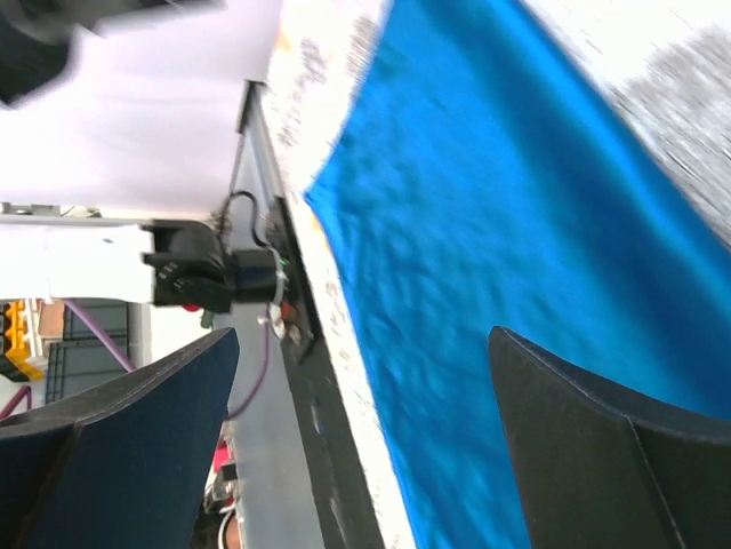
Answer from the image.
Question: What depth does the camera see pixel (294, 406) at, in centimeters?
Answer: around 51.1cm

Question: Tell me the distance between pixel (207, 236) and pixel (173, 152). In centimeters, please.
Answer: around 32.2cm

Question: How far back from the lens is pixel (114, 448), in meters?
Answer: around 0.076m

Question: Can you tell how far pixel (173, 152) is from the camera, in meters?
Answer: around 0.701m

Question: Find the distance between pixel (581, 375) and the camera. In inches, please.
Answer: around 3.9in

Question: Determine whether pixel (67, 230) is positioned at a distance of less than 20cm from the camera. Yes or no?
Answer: no

